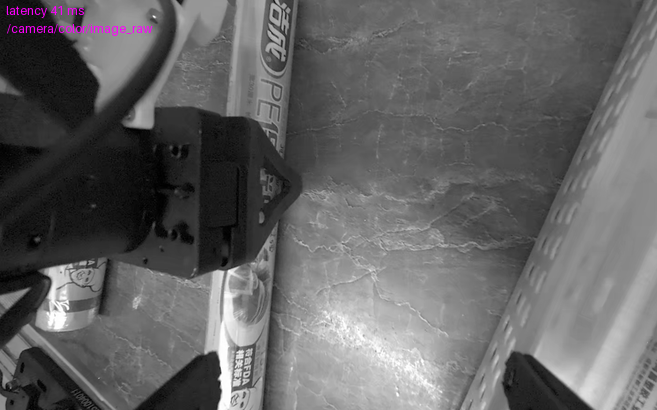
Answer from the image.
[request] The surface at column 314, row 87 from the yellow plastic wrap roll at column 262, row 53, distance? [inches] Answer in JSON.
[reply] {"value_in": 1.6}
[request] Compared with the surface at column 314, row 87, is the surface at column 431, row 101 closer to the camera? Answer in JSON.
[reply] {"value": true}
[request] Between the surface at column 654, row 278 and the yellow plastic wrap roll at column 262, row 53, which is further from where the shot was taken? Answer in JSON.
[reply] {"value": "yellow plastic wrap roll at column 262, row 53"}
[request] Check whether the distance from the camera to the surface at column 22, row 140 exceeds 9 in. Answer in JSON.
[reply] {"value": false}
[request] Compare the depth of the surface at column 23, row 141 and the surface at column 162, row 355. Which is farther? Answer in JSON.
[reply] {"value": "surface at column 162, row 355"}
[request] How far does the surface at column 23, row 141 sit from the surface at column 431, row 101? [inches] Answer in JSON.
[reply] {"value_in": 7.3}
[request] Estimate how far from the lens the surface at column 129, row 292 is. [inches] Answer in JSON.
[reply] {"value_in": 11.8}
